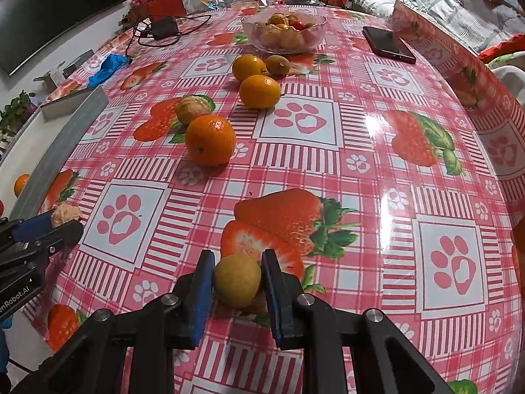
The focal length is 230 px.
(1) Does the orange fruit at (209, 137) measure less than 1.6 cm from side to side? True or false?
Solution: False
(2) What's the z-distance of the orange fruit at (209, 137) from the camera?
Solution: 14.8 cm
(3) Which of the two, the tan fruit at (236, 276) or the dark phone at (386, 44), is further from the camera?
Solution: The dark phone
